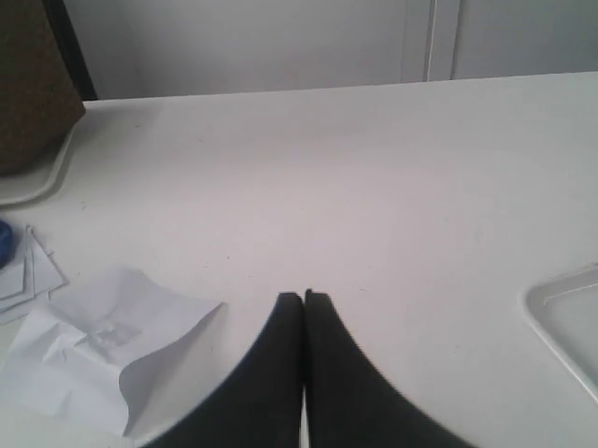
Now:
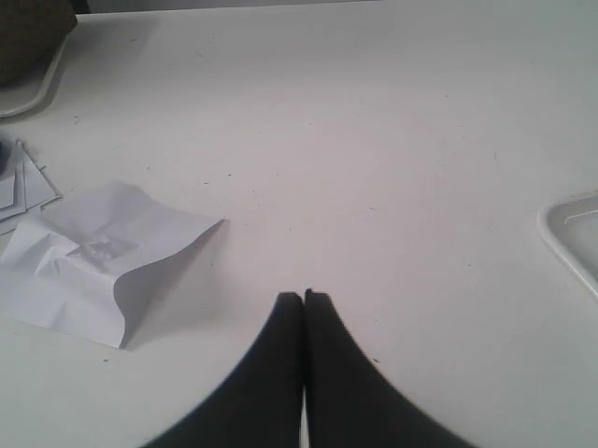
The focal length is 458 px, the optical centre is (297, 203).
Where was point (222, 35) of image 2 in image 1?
[221, 121]
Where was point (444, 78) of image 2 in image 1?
[425, 161]
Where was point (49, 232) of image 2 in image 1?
[57, 322]
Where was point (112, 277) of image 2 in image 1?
[118, 367]
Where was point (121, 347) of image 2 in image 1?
[125, 435]
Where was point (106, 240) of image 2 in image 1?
[111, 327]
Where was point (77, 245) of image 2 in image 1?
[84, 334]
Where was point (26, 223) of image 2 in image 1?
[36, 312]
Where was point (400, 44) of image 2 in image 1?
[384, 128]
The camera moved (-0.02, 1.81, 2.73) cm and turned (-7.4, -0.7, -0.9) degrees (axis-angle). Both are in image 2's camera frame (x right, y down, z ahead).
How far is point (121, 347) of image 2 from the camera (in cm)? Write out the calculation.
Same point in image 1: (125, 435)
Lens distortion: small
With the camera's turn undone = (125, 435) rotated by (7.4, 0.7, 0.9) degrees = (137, 362)
Shift in x = 137 - 121 = 16 px
Pixels from centre = 137 - 297 = -160 px
Depth = (focal length * move right - pixels from centre * move ahead) / shift = (458 * (-0.02) - (-160) * 2.73) / 16 = (-9.16 - (-436.8)) / 16 = 427.64 / 16 = 26.7 cm
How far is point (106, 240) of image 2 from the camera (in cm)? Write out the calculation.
Same point in image 1: (111, 327)
Lens distortion: small
With the camera's turn undone = (111, 327) rotated by (7.4, 0.7, 0.9) degrees = (121, 262)
Shift in y = 262 - 240 = 22 px
Pixels from centre = 262 - 203 = 59 px
Depth = (focal length * move down - pixels from centre * move ahead) / shift = (458 * 1.81 - 59 * 2.73) / 22 = (828.98 - 161.07) / 22 = 667.91 / 22 = 30.4 cm
